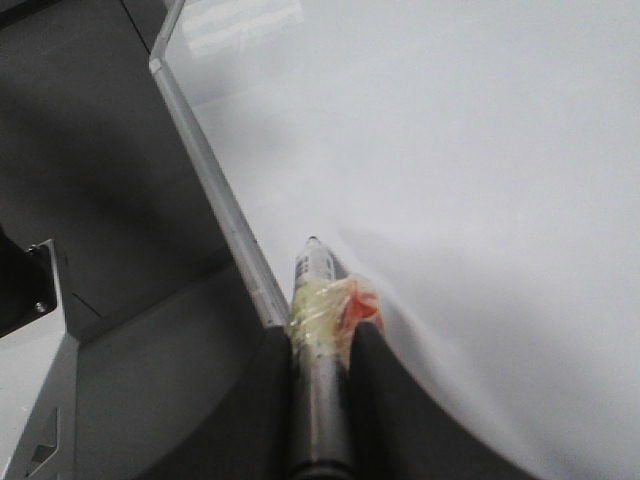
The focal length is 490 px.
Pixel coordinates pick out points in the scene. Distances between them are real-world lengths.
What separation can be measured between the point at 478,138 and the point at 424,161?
0.080ft

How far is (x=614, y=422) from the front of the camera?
5.46 inches

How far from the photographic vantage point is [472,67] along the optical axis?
18.8 centimetres

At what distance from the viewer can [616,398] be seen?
139 mm

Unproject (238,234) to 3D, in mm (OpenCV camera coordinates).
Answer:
(-50, 3, 288)

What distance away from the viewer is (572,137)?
157 mm

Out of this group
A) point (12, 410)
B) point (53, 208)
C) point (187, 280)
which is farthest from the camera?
point (187, 280)

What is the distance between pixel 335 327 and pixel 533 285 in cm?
7.9

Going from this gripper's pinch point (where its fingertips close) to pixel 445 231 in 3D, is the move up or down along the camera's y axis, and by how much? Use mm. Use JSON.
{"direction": "up", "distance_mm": 31}

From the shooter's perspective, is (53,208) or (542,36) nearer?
(542,36)

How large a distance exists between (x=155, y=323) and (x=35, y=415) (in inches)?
39.01

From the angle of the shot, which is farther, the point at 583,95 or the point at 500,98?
the point at 500,98

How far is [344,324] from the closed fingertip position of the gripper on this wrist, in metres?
0.010

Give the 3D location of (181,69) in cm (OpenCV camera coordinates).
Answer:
(-11.4, -12.8, 39.3)

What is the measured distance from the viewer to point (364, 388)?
0.293ft

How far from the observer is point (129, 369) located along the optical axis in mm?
1331

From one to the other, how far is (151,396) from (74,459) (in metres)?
0.842

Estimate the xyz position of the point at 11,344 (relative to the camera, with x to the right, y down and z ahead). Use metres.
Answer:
(-0.262, 0.096, 0.414)

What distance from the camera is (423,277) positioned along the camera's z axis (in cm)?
19.3

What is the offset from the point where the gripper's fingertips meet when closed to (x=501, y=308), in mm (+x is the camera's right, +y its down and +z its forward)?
(60, -5, 50)

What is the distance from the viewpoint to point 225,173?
12.42 inches

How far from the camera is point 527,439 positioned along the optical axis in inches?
6.13

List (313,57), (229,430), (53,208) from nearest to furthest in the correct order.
(229,430), (313,57), (53,208)

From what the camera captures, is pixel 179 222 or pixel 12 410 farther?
pixel 179 222

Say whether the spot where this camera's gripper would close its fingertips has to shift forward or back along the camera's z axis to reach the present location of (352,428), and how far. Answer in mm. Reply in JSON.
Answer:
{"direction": "back", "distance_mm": 24}

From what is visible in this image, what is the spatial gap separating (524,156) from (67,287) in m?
0.422

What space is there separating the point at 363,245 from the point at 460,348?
0.063 meters
